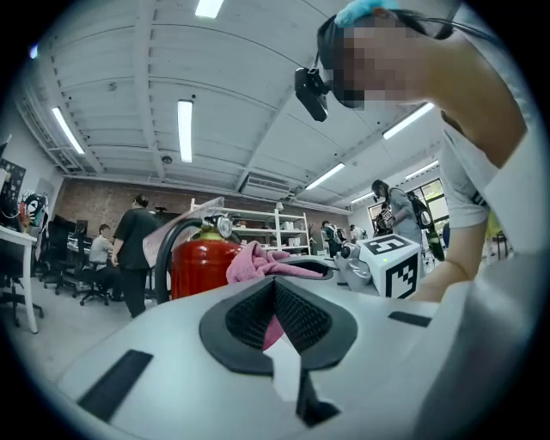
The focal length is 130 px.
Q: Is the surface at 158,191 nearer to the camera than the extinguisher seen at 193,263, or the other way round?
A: the extinguisher seen at 193,263
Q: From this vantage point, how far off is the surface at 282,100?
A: 158 cm
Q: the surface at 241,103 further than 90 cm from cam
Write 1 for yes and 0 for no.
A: 1
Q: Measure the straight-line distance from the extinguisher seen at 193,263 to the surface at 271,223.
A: 376 cm
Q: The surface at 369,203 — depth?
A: 520 cm
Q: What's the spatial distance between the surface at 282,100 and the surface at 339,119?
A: 111 cm
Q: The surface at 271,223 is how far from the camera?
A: 392 cm
